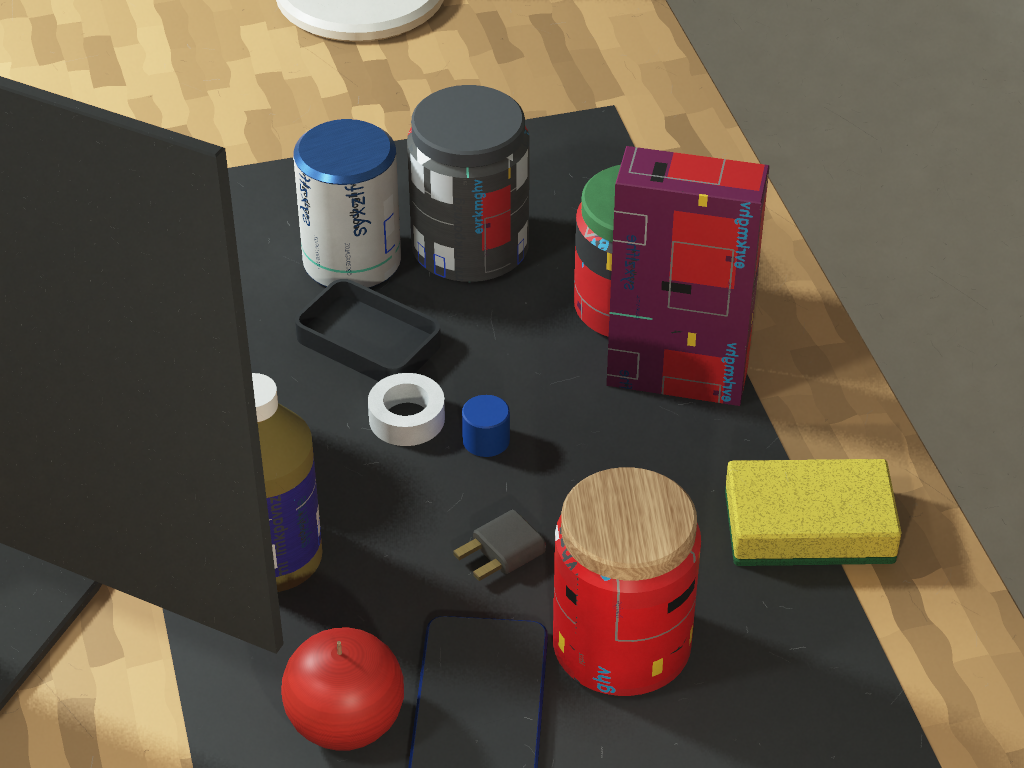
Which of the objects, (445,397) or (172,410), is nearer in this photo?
(172,410)

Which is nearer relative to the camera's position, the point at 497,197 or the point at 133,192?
the point at 133,192

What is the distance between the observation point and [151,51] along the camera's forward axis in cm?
181.8

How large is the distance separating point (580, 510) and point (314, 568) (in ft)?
0.710

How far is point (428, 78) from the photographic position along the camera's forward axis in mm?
1791

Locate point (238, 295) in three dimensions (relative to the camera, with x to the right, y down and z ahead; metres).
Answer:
(-0.132, -0.043, 1.034)

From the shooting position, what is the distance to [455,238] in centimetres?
157.1

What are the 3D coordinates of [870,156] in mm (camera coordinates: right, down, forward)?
(515, -327, 3084)

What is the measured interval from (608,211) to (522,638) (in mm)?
323

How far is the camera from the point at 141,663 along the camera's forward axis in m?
1.351

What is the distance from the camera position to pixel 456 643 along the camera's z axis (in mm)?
1352

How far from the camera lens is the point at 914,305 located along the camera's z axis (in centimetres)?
285.7

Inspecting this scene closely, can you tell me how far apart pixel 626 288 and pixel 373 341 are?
206mm

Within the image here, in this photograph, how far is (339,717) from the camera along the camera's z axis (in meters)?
1.259

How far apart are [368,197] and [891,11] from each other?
1983 mm

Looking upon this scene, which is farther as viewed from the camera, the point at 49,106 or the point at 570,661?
the point at 570,661

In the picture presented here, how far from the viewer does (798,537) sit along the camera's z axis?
1.389m
